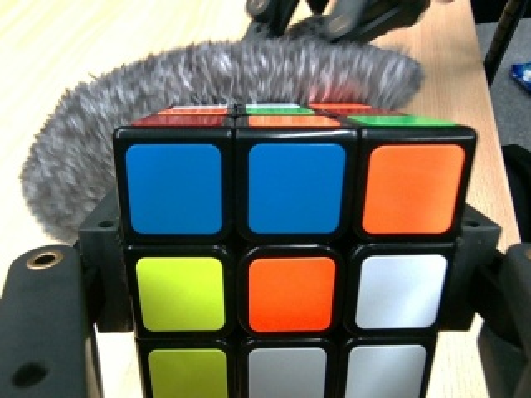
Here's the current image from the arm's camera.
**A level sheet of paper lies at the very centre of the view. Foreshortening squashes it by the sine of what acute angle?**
55°

